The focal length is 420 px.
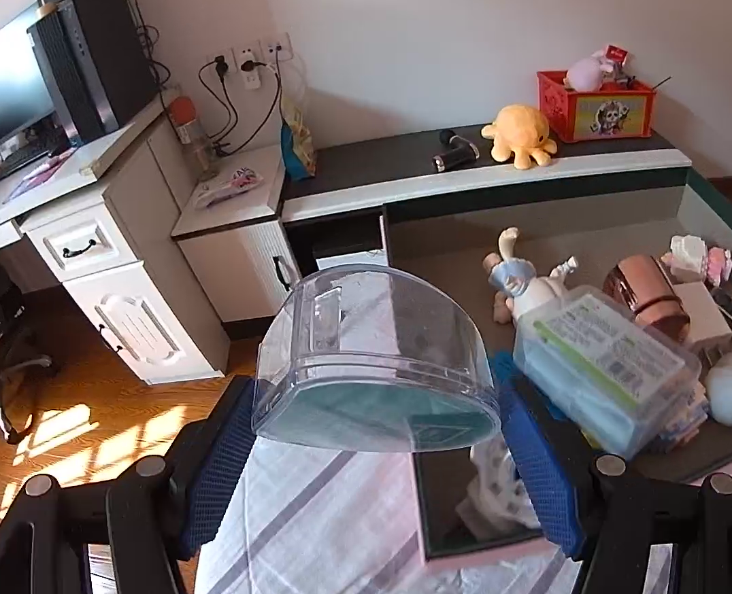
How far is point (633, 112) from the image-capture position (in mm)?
967

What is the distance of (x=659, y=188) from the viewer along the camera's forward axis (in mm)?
287

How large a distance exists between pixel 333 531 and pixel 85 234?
0.892m

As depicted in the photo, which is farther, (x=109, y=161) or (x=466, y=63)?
(x=466, y=63)

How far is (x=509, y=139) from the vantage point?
0.979m

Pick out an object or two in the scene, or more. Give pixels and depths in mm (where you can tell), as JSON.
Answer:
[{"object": "clear round plastic container", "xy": [373, 362]}, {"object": "white desk", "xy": [67, 213], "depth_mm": 740}, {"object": "black computer tower", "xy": [90, 63], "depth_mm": 704}, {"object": "monitor", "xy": [2, 90]}]

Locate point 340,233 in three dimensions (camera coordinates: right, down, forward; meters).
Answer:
(-0.065, -0.161, 1.058)

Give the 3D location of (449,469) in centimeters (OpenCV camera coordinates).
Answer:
(3.6, 7.7, 17.1)

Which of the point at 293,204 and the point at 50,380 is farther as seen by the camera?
the point at 50,380

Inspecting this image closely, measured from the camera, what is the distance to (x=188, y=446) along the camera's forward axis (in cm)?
8.1

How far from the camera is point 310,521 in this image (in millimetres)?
199

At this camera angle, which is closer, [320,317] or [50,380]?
[320,317]

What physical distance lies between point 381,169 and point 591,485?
1.084 m

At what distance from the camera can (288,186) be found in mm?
1107

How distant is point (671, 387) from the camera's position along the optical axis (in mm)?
149

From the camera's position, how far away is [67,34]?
638 millimetres

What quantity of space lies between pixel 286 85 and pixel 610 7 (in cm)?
106.2

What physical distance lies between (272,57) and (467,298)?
1.075m
